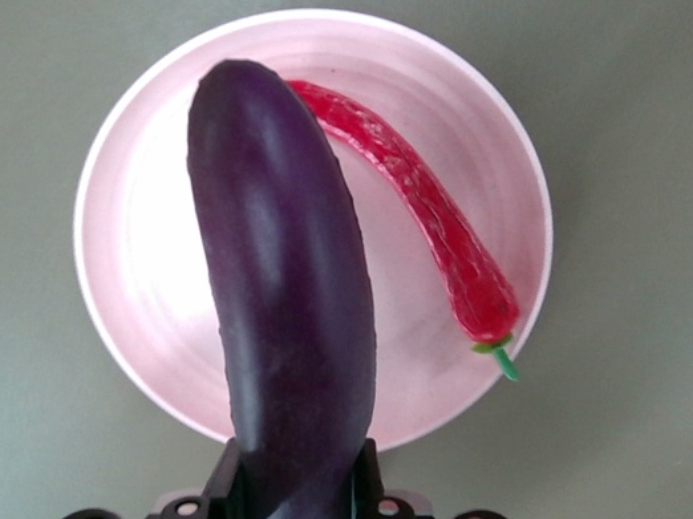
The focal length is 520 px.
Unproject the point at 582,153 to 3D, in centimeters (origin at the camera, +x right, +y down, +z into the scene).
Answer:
(10.4, -4.7, 23.1)

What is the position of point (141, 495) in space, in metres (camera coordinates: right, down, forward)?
(-0.118, 0.136, 0.287)

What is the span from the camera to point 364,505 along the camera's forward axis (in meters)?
0.118

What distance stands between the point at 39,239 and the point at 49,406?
0.308 feet

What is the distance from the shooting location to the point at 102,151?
20.0cm

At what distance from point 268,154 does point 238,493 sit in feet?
0.296

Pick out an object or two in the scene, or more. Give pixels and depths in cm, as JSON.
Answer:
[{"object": "eggplant", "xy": [282, 308], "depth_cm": 12.3}, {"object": "chili", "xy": [420, 221], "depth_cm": 21.3}, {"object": "pink plate", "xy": [142, 348], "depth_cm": 22.8}]

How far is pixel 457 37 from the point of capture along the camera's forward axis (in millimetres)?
214

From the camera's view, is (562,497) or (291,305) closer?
(291,305)

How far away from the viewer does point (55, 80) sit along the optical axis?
21.2 centimetres

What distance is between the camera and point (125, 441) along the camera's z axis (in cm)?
27.4

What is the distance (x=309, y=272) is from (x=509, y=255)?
5.22 inches

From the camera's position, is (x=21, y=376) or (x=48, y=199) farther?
(x=21, y=376)

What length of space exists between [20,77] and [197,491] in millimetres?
187

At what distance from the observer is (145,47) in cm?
20.9

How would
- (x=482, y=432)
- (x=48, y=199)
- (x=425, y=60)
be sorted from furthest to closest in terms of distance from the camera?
(x=482, y=432) → (x=48, y=199) → (x=425, y=60)

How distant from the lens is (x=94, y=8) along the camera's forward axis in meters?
0.204

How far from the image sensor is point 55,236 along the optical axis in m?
0.234
